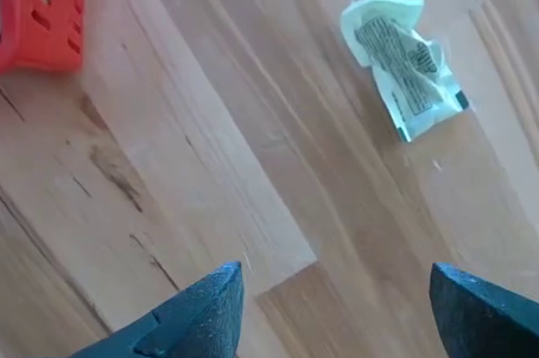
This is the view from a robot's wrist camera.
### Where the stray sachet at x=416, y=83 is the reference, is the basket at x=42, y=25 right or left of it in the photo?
left

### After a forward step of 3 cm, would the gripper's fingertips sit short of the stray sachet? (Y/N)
Y.

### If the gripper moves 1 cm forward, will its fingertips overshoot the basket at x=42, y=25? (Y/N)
N.

